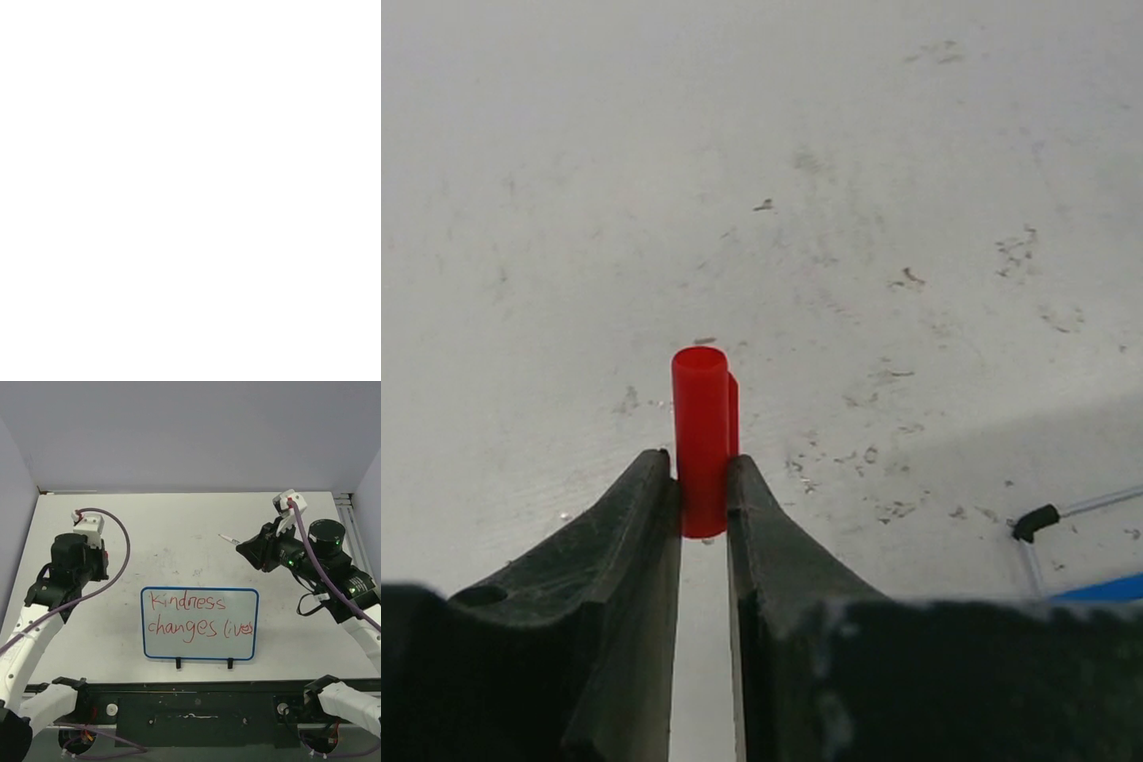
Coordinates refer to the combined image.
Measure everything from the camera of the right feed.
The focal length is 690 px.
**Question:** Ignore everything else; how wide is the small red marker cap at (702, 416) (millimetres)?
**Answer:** I'd estimate 13 millimetres.

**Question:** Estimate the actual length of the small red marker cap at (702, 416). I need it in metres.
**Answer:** close to 0.041 metres

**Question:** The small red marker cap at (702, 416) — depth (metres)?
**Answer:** It's roughly 0.135 metres from the lens.

